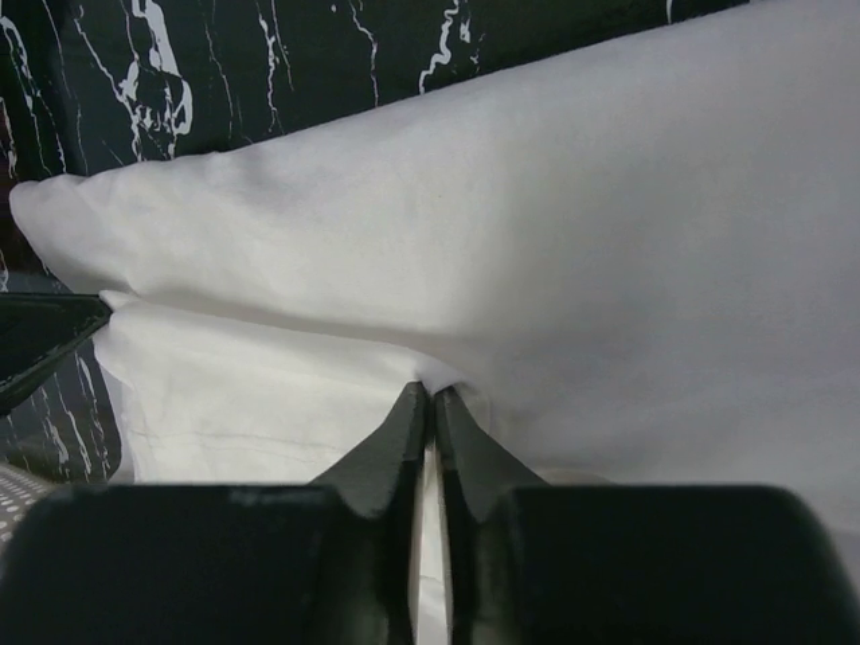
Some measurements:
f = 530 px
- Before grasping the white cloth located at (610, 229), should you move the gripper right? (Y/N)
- Y
